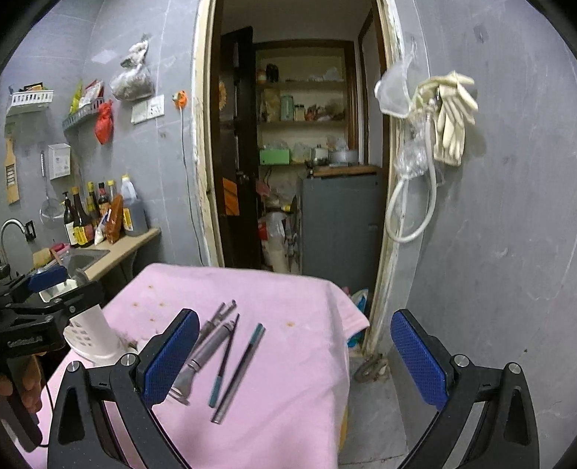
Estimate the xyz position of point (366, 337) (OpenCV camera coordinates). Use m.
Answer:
(0.410, 0.542, 1.063)

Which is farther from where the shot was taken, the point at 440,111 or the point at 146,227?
the point at 146,227

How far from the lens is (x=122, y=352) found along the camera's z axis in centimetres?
26.3

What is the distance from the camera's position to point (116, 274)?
785 millimetres

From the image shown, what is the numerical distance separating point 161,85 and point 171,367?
960 mm

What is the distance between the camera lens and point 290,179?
203.7 cm

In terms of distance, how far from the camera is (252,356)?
0.300 meters

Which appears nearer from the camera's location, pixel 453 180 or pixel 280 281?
pixel 280 281

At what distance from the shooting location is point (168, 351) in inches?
2.77

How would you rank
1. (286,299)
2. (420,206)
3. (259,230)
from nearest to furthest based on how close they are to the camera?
(286,299) < (420,206) < (259,230)

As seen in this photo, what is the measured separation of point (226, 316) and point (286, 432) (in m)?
0.238

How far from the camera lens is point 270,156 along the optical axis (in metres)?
1.830

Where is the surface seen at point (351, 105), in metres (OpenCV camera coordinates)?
(0.527, -1.107, 1.662)

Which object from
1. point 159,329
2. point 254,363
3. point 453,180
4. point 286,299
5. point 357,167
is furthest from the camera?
point 357,167

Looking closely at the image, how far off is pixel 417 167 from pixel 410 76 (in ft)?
1.106

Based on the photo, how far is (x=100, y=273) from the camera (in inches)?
20.07

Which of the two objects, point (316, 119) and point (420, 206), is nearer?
point (420, 206)

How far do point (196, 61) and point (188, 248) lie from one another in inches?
29.66

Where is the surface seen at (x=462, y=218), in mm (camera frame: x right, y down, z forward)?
(488, -52, 504)

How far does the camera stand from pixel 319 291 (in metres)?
0.447

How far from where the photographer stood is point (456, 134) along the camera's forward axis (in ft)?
1.428

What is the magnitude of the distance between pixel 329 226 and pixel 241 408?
103.2 cm

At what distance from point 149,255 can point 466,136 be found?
4.126 ft
